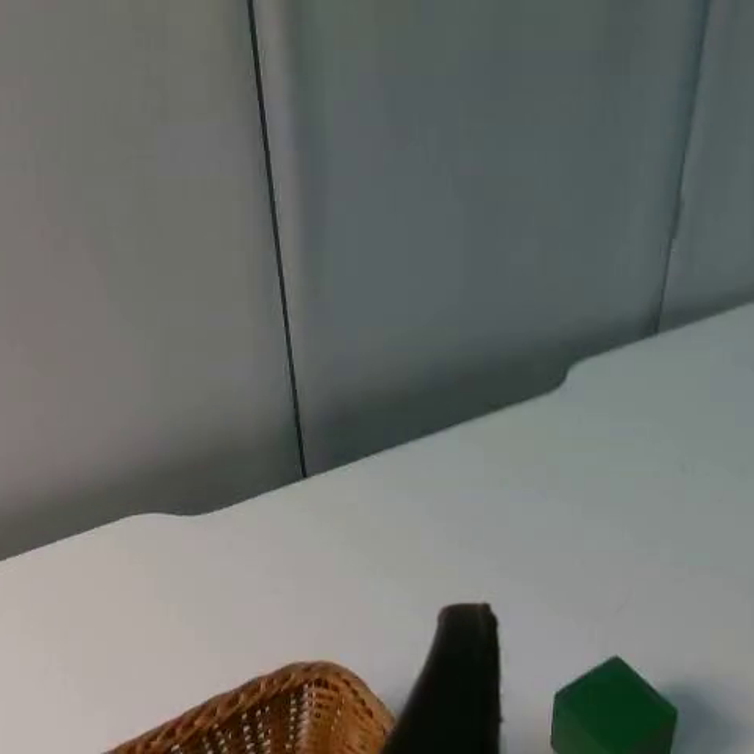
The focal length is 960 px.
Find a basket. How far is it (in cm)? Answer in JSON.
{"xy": [283, 709], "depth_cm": 53.6}
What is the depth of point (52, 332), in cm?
69.2
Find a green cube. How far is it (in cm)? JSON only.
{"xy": [613, 712], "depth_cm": 53.1}
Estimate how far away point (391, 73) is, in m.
0.711
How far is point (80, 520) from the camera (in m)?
0.788
